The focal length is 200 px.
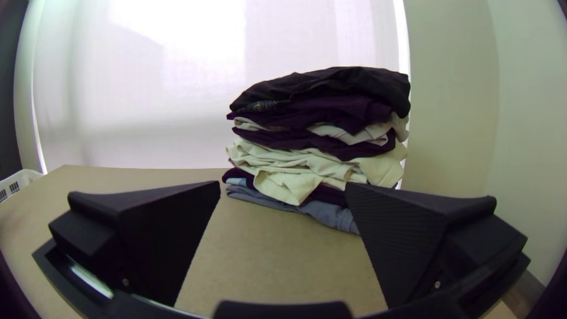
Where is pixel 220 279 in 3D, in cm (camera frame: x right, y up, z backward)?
(-7.6, -17.0, -18.7)

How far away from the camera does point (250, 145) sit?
0.39 metres

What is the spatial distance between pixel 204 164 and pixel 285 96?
41.8 centimetres

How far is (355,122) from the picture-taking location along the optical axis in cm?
26.1

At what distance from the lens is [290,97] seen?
11.62 inches

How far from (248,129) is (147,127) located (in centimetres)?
43.0

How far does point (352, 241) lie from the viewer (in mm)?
247

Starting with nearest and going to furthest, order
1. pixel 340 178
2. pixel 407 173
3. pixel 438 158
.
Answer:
pixel 340 178 → pixel 438 158 → pixel 407 173

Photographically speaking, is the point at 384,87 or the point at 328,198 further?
the point at 328,198

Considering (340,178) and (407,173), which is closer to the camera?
(340,178)

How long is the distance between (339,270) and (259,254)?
0.346 ft

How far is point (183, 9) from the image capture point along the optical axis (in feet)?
1.63

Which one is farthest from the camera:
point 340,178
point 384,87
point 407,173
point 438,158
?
point 407,173

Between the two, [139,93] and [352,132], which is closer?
[352,132]

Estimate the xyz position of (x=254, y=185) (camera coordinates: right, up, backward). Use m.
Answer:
(-0.055, -0.092, -0.362)

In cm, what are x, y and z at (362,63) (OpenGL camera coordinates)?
(25.4, 23.3, -59.2)

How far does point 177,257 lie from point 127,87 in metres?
0.71

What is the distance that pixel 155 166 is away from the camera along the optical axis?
58.7 centimetres

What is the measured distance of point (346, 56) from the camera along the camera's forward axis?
0.58 m

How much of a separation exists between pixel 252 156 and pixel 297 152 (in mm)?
103

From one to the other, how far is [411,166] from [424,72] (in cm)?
34.7

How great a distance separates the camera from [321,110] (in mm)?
287

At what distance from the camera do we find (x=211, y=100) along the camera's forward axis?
57.0 centimetres
